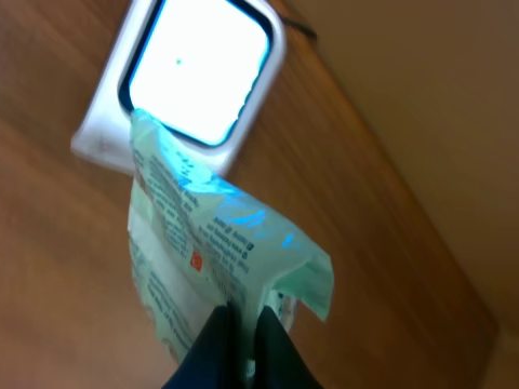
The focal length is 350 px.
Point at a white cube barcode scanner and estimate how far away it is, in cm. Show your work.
Position in the image: (198, 54)
Edge pixels: (111, 52), (255, 114)
Apparent size = √((255 − 111)² + (114 − 52)²) = 157 px
True size ≈ 8.7 cm
Distance from the camera = focal length × true size / apparent size = 350 × 8.7 / 157 = 19.4 cm
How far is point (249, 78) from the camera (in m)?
0.20
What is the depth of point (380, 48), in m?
0.30
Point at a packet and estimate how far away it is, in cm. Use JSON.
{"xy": [220, 252], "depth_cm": 9.3}
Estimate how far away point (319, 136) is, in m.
0.35
